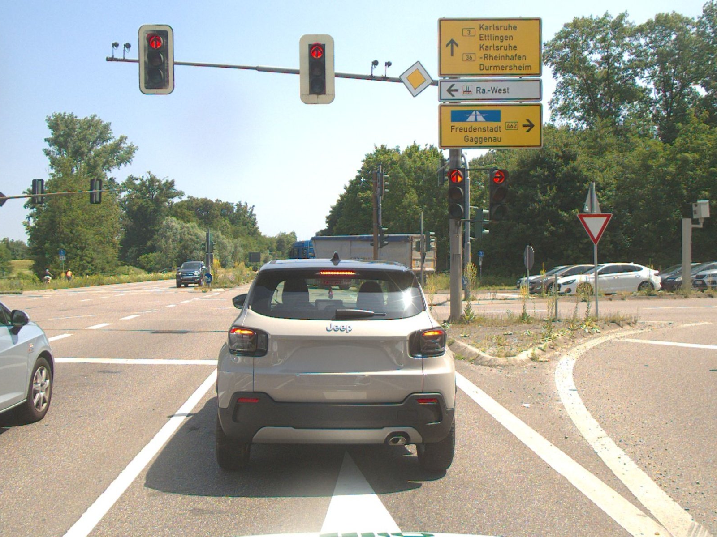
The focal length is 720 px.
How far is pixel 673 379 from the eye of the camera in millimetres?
9944

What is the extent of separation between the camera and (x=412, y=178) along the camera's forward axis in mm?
70234

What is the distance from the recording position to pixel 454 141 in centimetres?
1682

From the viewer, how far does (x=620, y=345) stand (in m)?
13.8

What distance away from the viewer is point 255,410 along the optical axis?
4879mm

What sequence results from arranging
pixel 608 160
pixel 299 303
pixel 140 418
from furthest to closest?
pixel 608 160, pixel 140 418, pixel 299 303

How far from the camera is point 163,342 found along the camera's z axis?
13786 mm

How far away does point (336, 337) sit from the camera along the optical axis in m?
4.91

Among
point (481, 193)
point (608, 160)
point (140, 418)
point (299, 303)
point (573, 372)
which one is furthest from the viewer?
point (481, 193)

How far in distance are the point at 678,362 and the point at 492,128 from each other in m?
7.12

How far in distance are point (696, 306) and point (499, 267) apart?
34752mm

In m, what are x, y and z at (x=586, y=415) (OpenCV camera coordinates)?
(2.36, 1.45, 7.58)

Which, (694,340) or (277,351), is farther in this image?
(694,340)

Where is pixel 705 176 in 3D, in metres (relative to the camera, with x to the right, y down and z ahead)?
(24.76, -6.26, 52.40)

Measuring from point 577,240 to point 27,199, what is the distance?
3768cm

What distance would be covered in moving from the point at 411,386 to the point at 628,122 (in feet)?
199

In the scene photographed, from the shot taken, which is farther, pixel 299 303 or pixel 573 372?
pixel 573 372

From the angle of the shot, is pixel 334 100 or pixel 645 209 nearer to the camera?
pixel 334 100

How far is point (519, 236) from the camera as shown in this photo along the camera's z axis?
5570 cm

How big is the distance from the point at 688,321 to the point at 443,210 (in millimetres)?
45552

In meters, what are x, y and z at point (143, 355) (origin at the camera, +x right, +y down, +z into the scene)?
(-3.51, 1.35, 11.71)

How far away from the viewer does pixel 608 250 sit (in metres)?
52.8

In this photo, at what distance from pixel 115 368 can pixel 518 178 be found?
51.3 m
